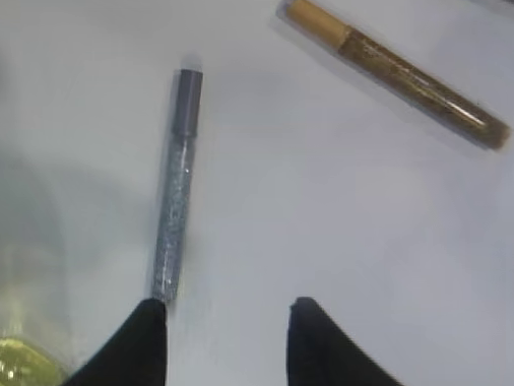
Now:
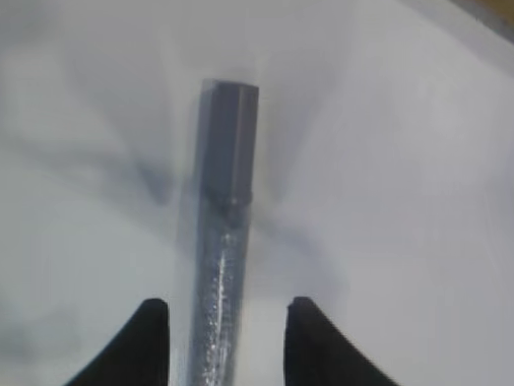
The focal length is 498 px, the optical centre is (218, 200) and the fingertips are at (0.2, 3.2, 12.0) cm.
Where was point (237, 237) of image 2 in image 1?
[188, 152]
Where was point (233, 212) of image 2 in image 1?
[186, 140]
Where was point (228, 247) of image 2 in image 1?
[182, 158]
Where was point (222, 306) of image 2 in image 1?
[177, 193]
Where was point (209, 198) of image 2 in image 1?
[174, 133]
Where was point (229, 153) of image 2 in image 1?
[185, 106]
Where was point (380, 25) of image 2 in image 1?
[270, 43]
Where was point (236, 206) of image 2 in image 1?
[188, 136]
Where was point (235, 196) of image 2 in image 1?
[187, 130]
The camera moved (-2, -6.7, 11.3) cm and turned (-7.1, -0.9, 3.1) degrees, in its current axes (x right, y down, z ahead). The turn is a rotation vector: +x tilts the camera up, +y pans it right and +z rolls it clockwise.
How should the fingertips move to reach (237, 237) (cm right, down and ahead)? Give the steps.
Match in image 1: (188, 152)
Lens distortion: small
Without the rotation = (188, 152) rotated by (7.1, 0.9, -3.1) degrees = (191, 90)
Parallax in y = 90 - 237 = -147 px
Pixels from centre = 90 - 200 = -110 px
Depth = (focal length * move down - pixels from centre * move ahead) / parallax = (498 * (-6.7) - (-110) * 11.3) / (-147) = (-3336.6 - (-1243)) / (-147) = -2093.6 / (-147) = 14.2 cm
Right of the camera = (x - centre x) * depth / focal length = (237 - 218) * 14.2 / 498 = 0.5 cm
Down from the camera = (y - centre y) * depth / focal length = (237 - 200) * 14.2 / 498 = 1.1 cm
Offset = (right, down, depth) - fingertips = (0.5, 1.1, 14.2) - (0.2, 3.2, 12.0) = (0.3, -2.1, 2.2) cm
Between the fingers? no
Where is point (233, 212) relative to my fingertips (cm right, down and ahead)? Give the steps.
Match in image 1: (186, 140)
Lens distortion: small
Without the rotation = (186, 140) rotated by (7.1, 0.9, -3.1) degrees = (188, 78)
Parallax in y = 78 - 212 = -134 px
Pixels from centre = 78 - 200 = -122 px
Depth = (focal length * move down - pixels from centre * move ahead) / parallax = (498 * (-6.7) - (-122) * 11.3) / (-134) = (-3336.6 - (-1378.6)) / (-134) = -1958 / (-134) = 14.6 cm
Right of the camera = (x - centre x) * depth / focal length = (233 - 218) * 14.6 / 498 = 0.4 cm
Down from the camera = (y - centre y) * depth / focal length = (212 - 200) * 14.6 / 498 = 0.4 cm
Offset = (right, down, depth) - fingertips = (0.4, 0.4, 14.6) - (0.2, 3.2, 12.0) = (0.2, -2.8, 2.6) cm
Between the fingers? no
